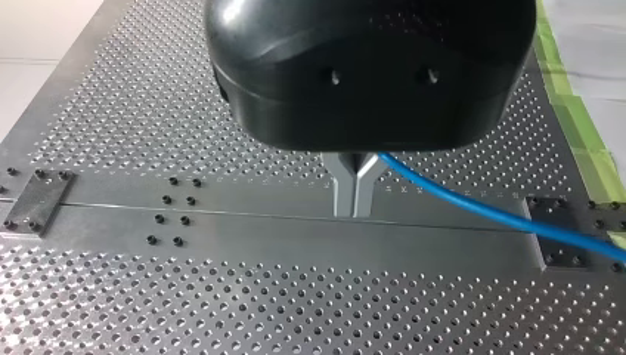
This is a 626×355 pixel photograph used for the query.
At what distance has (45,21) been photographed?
828 millimetres

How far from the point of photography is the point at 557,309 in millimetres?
473

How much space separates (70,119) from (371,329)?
51.7 cm

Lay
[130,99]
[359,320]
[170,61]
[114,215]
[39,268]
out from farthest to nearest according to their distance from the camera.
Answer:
[170,61] → [130,99] → [114,215] → [39,268] → [359,320]

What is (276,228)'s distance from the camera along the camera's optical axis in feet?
1.755

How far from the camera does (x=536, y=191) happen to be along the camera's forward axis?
577 mm

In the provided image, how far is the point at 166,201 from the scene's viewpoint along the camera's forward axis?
556mm

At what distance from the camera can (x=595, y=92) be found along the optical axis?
71.0 centimetres

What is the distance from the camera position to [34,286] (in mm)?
482

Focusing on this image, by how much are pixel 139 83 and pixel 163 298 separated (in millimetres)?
381

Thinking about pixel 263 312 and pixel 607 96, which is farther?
pixel 607 96

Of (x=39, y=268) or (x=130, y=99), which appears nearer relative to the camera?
(x=39, y=268)

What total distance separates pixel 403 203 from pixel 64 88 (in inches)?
21.53

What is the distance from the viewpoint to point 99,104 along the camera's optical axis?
0.673 meters

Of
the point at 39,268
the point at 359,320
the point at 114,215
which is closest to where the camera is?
the point at 359,320

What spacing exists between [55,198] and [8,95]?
26.0 cm

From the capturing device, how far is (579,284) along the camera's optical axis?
1.615ft

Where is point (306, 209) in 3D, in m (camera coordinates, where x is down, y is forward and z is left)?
(0.022, 0.554, 0.015)

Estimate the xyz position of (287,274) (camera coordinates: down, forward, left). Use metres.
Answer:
(0.092, 0.499, 0.034)

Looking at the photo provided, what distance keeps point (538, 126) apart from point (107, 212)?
1.961ft

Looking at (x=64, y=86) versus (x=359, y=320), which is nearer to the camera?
(x=359, y=320)

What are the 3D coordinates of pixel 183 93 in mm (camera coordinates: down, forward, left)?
(-150, 691, 206)

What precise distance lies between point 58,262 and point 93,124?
22.8 cm
